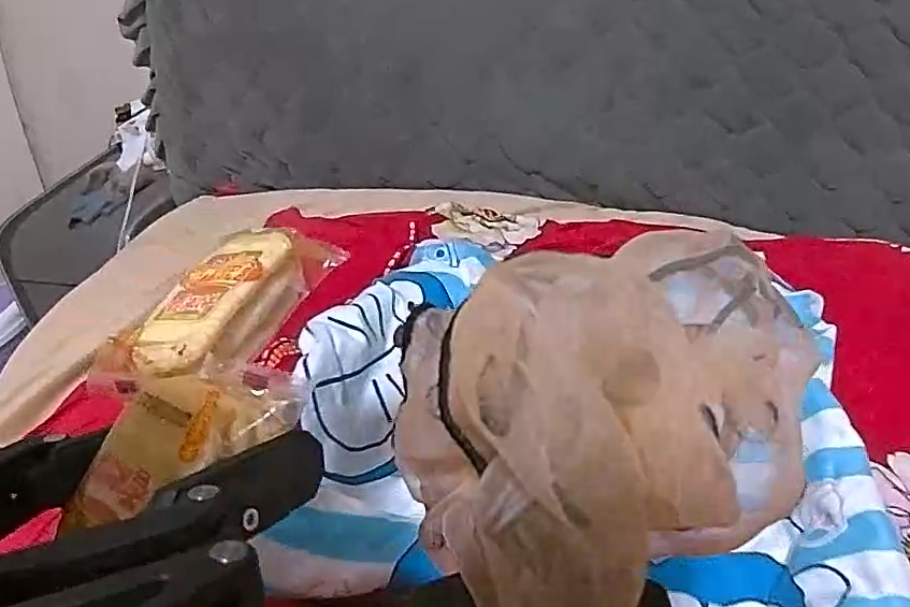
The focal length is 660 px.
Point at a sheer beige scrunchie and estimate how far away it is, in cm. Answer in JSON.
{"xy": [616, 417], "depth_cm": 8.4}
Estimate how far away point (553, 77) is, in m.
0.61
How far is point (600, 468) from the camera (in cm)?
8.3
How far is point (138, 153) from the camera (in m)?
0.96
